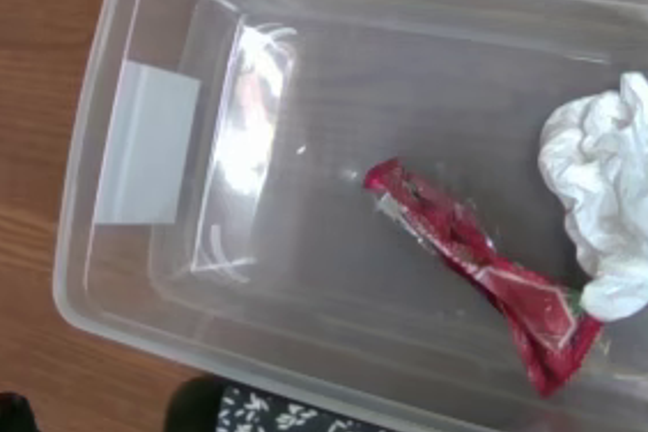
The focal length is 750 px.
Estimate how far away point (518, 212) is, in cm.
38.6
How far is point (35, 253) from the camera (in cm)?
48.3
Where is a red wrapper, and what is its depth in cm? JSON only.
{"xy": [552, 332], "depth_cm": 35.4}
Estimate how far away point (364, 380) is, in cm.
37.8
